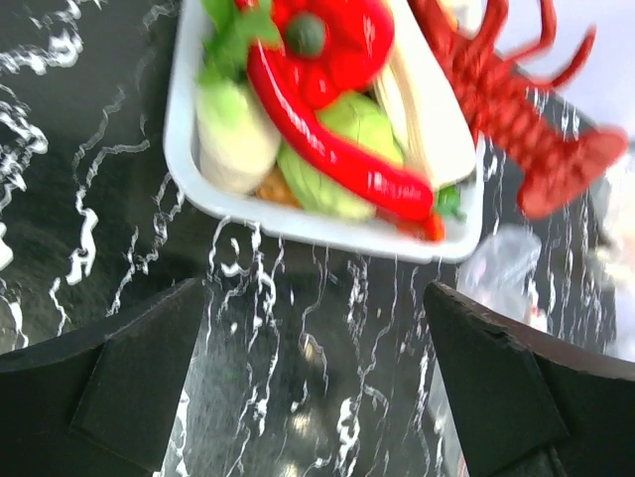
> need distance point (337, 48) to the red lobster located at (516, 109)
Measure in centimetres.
Around 17.5 centimeters
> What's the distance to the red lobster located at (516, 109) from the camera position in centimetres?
Around 29.6 centimeters
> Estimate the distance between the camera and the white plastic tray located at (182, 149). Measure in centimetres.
Around 21.0 centimeters
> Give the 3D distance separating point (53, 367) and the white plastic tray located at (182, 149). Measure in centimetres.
Around 16.3 centimeters
